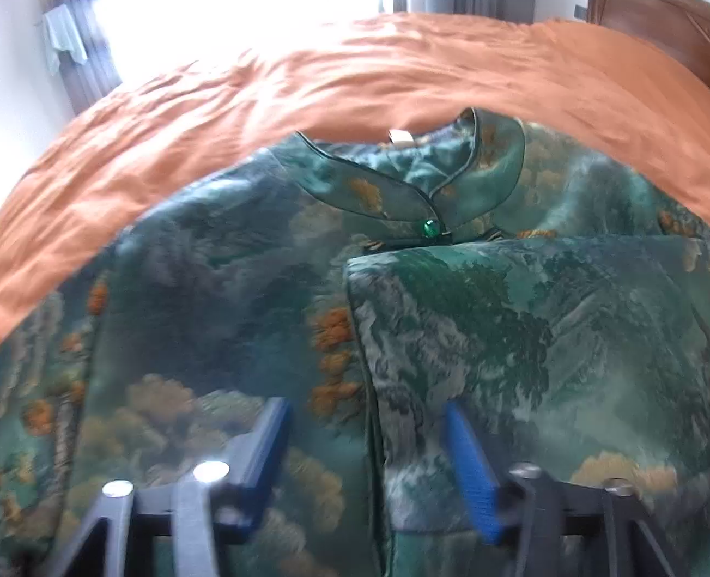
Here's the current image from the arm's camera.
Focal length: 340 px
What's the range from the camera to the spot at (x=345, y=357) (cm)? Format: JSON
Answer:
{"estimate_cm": 13.3}
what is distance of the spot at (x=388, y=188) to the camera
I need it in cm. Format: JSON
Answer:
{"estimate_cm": 17.7}
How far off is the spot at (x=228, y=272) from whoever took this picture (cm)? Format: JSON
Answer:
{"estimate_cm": 15.8}
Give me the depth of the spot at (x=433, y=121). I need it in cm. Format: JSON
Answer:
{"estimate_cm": 27.2}
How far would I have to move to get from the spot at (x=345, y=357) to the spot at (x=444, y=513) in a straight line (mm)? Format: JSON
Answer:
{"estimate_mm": 72}
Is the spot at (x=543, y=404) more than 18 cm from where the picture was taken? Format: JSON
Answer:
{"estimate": false}
